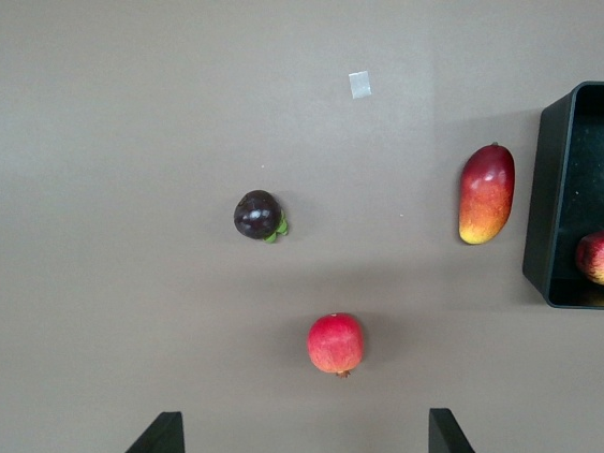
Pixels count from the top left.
- With the dark purple fruit at (259, 214) as the goal, is the required motion of the red-orange mango-like fruit at (487, 179) to the left or to the right in the image?
- Left
- Horizontal position check: is the box at (600, 133) right or left of the dark purple fruit at (259, 214) in the image?
- Right
- In the robot's view, is the red-orange mango-like fruit at (487, 179) wider than 3 cm?
- Yep
